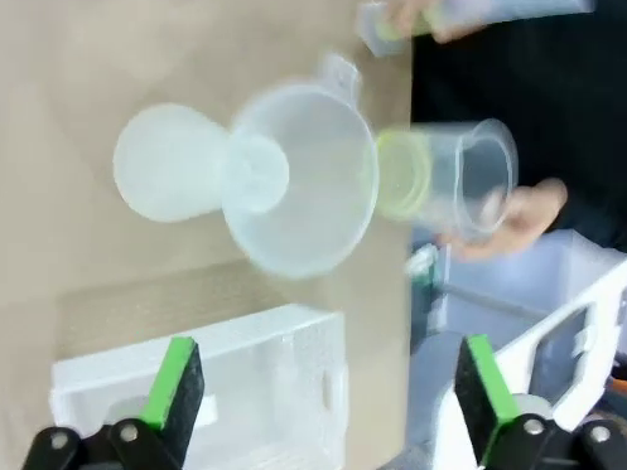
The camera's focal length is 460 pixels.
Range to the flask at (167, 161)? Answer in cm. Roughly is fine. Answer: 39 centimeters.
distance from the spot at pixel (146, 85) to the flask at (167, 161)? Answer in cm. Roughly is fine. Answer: 7 centimeters.
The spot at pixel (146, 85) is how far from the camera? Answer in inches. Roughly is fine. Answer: 14 inches.
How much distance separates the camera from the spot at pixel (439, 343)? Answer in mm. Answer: 2189 millimeters.
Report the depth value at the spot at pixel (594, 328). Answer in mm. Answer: 1278 millimeters.
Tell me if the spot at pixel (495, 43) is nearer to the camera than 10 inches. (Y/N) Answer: N.
